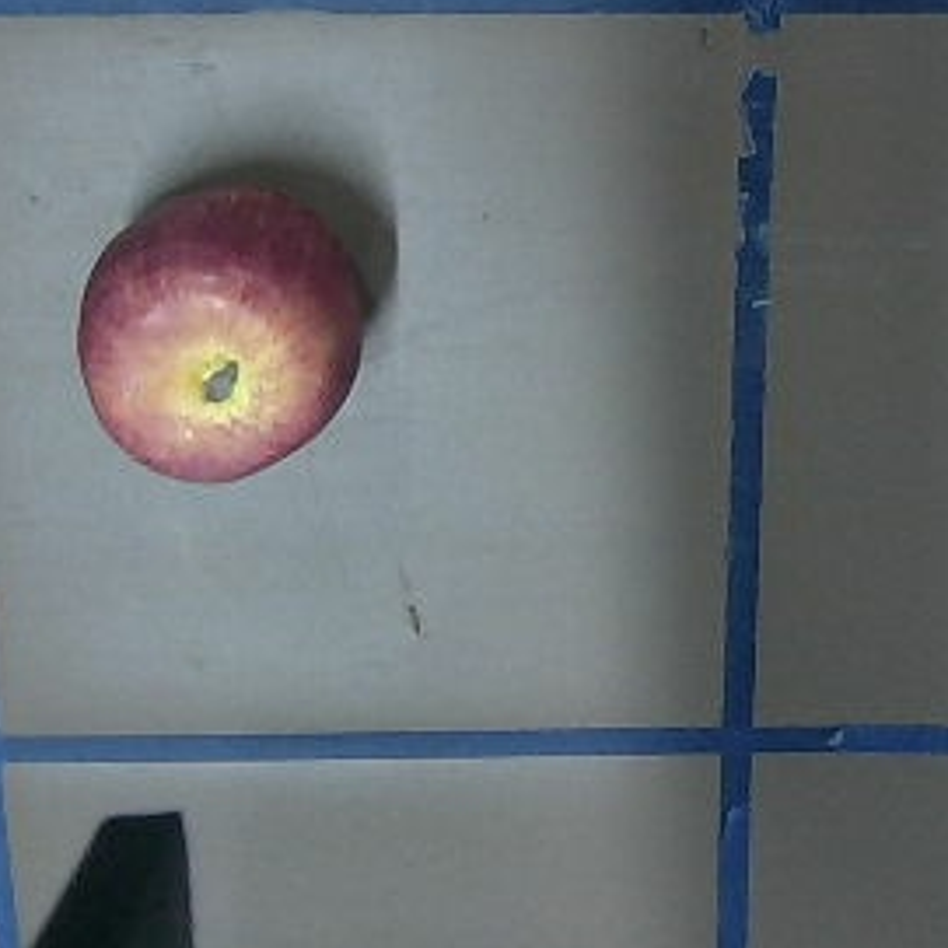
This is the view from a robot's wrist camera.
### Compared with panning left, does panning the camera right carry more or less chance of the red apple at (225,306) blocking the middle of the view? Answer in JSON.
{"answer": "less"}

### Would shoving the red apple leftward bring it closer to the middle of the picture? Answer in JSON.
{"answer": "no"}

